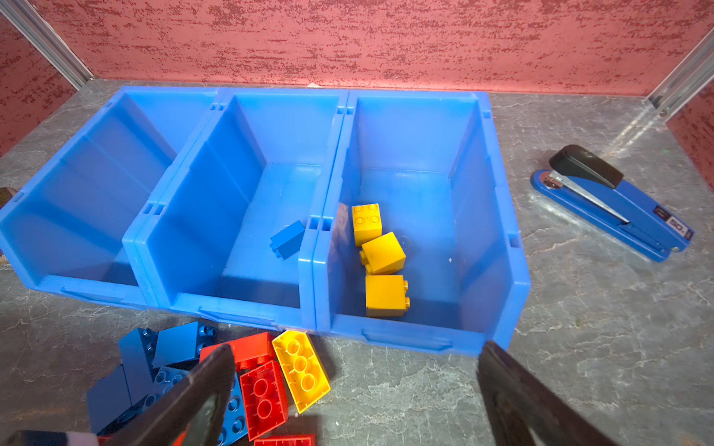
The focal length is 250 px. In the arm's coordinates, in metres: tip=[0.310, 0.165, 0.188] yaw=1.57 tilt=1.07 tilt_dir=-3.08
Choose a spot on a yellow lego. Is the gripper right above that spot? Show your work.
Yellow lego: pixel (303, 370)
Where the gripper would land: (372, 387)
Error right in the image ~ -0.063 m
Error up in the image ~ 0.011 m
Image right, in the arm's axes = (cos(yaw), sin(yaw)) = (cos(1.57), sin(1.57)) = (0.001, 1.000)
Image up, in the arm's axes = (-sin(yaw), cos(yaw)) = (-1.000, 0.001)
Move = error right * image right + error up * image up = -0.063 * (0.001, 1.000) + 0.011 * (-1.000, 0.001) = (-0.011, -0.063) m
New position = tip + move = (0.310, 0.165) + (-0.011, -0.063) = (0.299, 0.102) m
Length of the move = sqrt((-0.011)**2 + (-0.063)**2) = 0.064 m
Lined up (within 0.02 m)? 0.064 >= 0.02, so no
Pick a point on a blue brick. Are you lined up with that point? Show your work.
Blue brick: pixel (286, 240)
Where the gripper would land: (372, 387)
Error right in the image ~ -0.092 m
Error up in the image ~ 0.131 m
Image right, in the arm's axes = (cos(yaw), sin(yaw)) = (cos(1.57), sin(1.57)) = (0.001, 1.000)
Image up, in the arm's axes = (-sin(yaw), cos(yaw)) = (-1.000, 0.001)
Move = error right * image right + error up * image up = -0.092 * (0.001, 1.000) + 0.131 * (-1.000, 0.001) = (-0.131, -0.092) m
New position = tip + move = (0.310, 0.165) + (-0.131, -0.092) = (0.179, 0.073) m
Length of the move = sqrt((-0.131)**2 + (-0.092)**2) = 0.160 m
Lined up (within 0.02 m)? 0.160 >= 0.02, so no
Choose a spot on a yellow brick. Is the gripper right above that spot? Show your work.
Yellow brick: pixel (365, 214)
Where the gripper would land: (372, 387)
Error right in the image ~ -0.001 m
Error up in the image ~ 0.155 m
Image right, in the arm's axes = (cos(yaw), sin(yaw)) = (cos(1.57), sin(1.57)) = (0.001, 1.000)
Image up, in the arm's axes = (-sin(yaw), cos(yaw)) = (-1.000, 0.001)
Move = error right * image right + error up * image up = -0.001 * (0.001, 1.000) + 0.155 * (-1.000, 0.001) = (-0.155, -0.001) m
New position = tip + move = (0.310, 0.165) + (-0.155, -0.001) = (0.155, 0.164) m
Length of the move = sqrt((-0.155)**2 + (-0.001)**2) = 0.155 m
Lined up (within 0.02 m)? 0.155 >= 0.02, so no
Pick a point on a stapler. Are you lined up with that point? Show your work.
Stapler: pixel (581, 183)
Where the gripper would land: (372, 387)
Error right in the image ~ 0.255 m
Error up in the image ~ 0.191 m
Image right, in the arm's axes = (cos(yaw), sin(yaw)) = (cos(1.57), sin(1.57)) = (0.001, 1.000)
Image up, in the arm's axes = (-sin(yaw), cos(yaw)) = (-1.000, 0.001)
Move = error right * image right + error up * image up = 0.255 * (0.001, 1.000) + 0.191 * (-1.000, 0.001) = (-0.191, 0.255) m
New position = tip + move = (0.310, 0.165) + (-0.191, 0.255) = (0.119, 0.420) m
Length of the move = sqrt((-0.191)**2 + 0.255**2) = 0.319 m
Lined up (within 0.02 m)? 0.319 >= 0.02, so no
